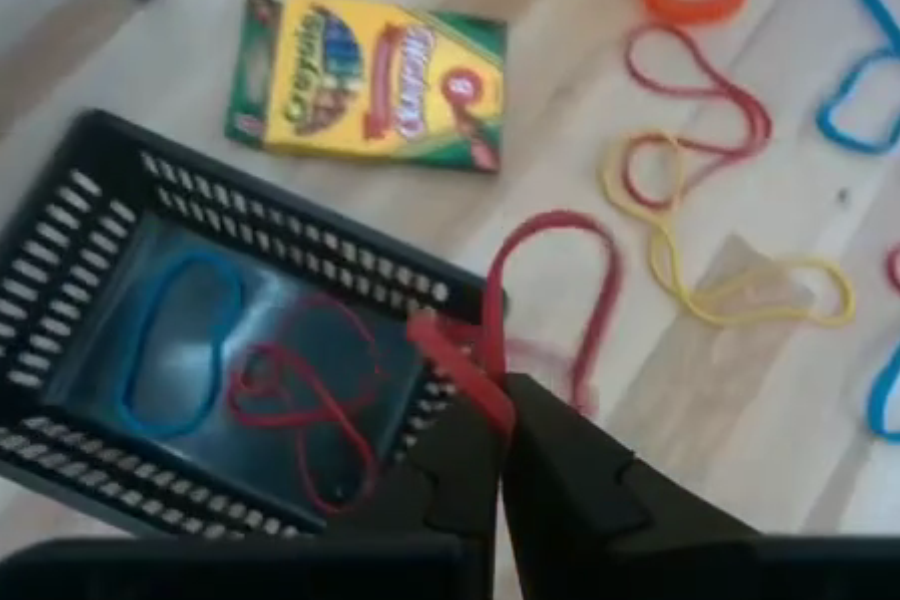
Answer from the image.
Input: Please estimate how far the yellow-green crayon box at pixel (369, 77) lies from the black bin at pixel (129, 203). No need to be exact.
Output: 11 centimeters.
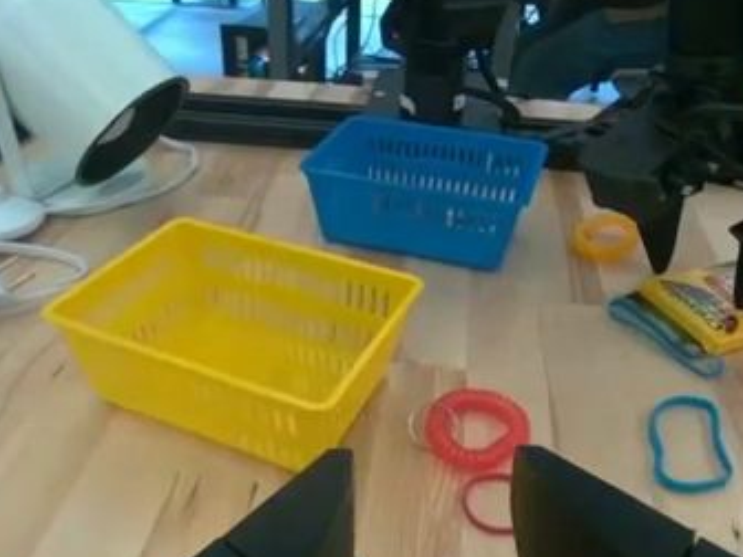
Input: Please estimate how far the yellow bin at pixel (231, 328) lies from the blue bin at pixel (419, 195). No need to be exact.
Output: 15 centimeters.
